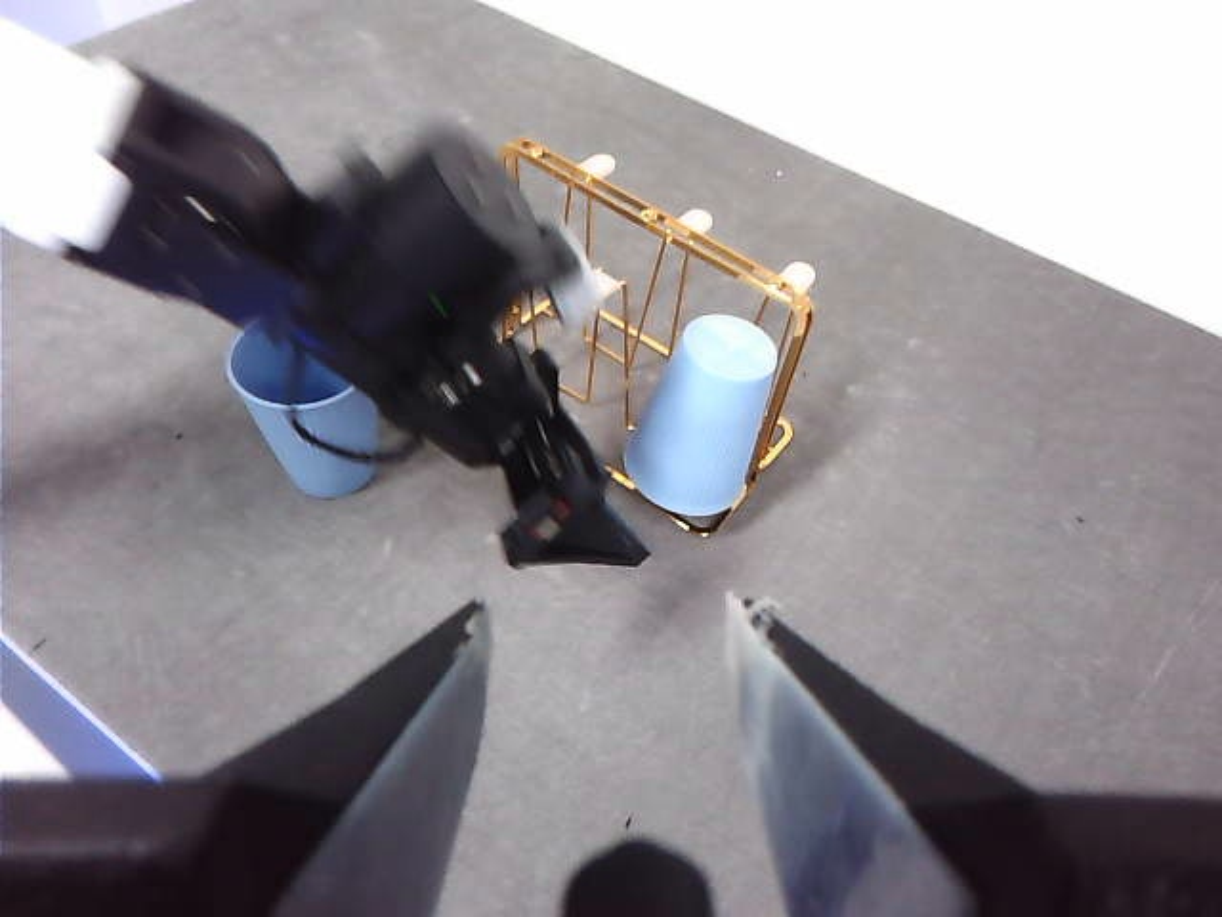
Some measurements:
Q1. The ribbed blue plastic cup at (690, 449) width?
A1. About 2.6 inches

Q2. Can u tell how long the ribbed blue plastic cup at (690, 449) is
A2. About 5.0 inches

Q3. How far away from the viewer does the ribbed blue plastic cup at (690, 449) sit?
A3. About 20.1 inches

